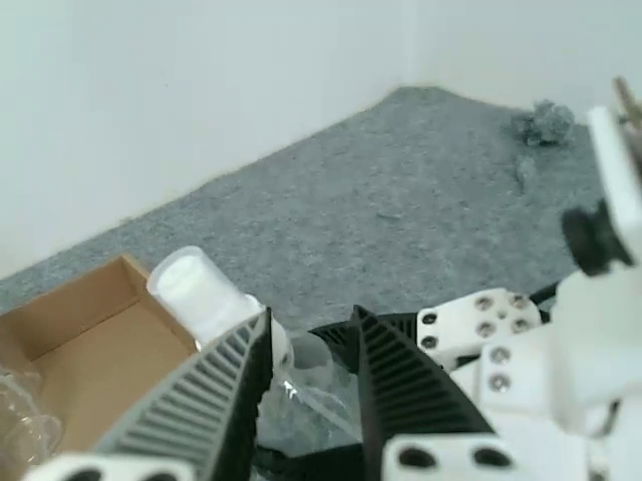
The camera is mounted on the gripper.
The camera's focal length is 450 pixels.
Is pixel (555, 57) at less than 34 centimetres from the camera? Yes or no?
no
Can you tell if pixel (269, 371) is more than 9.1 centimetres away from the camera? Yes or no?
yes
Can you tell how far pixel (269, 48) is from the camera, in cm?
About 57.4 centimetres.
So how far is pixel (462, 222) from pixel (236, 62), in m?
About 0.329 metres apart.
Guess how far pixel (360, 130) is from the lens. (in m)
It's roughly 0.681 metres from the lens.
